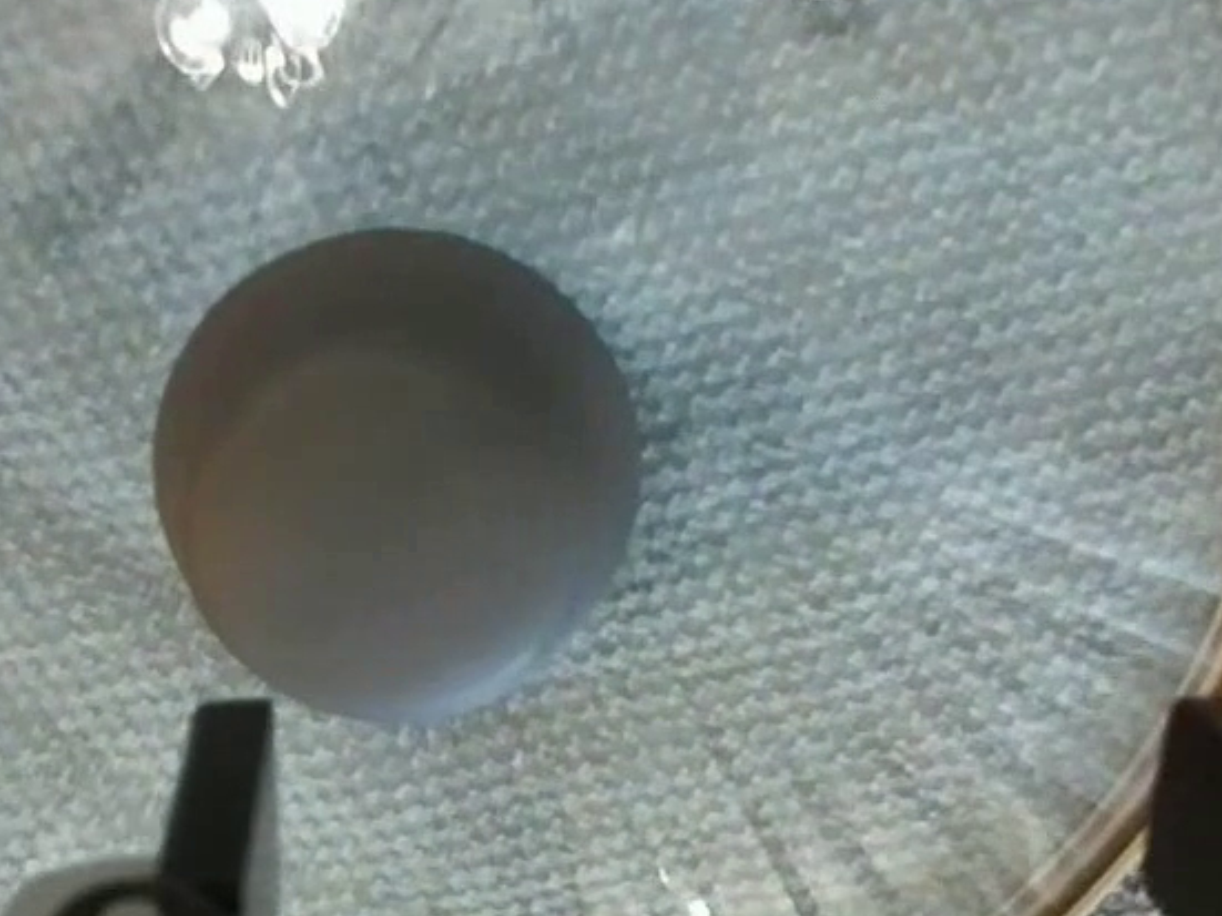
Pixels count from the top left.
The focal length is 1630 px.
required jaw opening for the knob: 6.5cm.
distance camera to the knob: 20.9cm.
